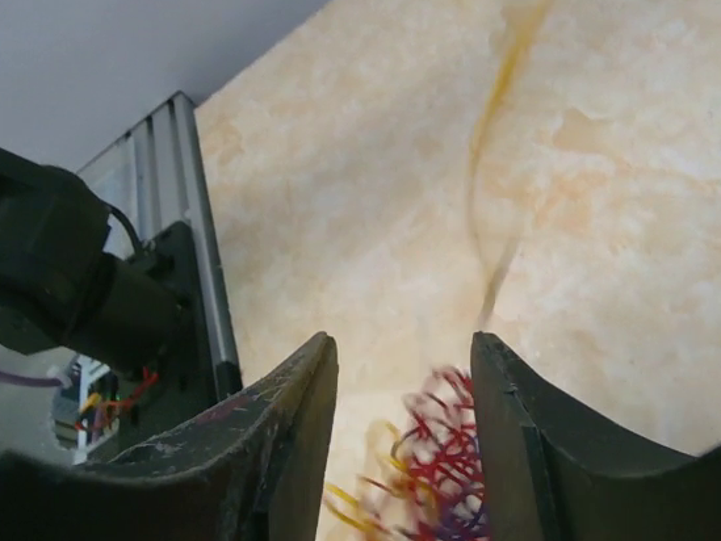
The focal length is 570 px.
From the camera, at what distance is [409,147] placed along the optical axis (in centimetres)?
37.4

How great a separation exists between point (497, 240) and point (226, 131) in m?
0.31

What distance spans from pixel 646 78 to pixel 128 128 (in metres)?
0.53

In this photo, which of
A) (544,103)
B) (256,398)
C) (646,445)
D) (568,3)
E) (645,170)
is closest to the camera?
(646,445)

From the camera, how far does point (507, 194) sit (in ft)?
1.01

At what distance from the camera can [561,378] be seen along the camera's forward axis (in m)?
0.24

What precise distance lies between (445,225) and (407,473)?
13.7cm

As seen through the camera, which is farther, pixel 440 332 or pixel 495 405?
pixel 440 332

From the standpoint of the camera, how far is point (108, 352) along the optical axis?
0.36 m

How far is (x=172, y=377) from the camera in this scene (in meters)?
0.37

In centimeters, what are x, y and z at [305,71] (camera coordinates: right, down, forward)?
(-4.7, -17.3, 50.0)

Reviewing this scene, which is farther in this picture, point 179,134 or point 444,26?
point 179,134

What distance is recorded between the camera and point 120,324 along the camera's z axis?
0.36m

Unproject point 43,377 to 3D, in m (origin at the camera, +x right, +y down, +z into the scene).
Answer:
(-0.241, 0.082, 0.462)

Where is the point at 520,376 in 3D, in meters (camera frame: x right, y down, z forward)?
(0.031, 0.020, 0.107)

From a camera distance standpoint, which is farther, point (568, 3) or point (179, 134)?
point (179, 134)

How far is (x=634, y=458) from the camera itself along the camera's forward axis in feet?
0.22

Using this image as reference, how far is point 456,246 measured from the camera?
311 millimetres

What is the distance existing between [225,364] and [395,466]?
0.475 feet

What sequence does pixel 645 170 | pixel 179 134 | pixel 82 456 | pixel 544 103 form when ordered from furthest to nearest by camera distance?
1. pixel 179 134
2. pixel 82 456
3. pixel 544 103
4. pixel 645 170

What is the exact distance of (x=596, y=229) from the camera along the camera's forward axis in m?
0.27

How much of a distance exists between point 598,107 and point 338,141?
189 millimetres

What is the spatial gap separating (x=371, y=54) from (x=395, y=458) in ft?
1.06
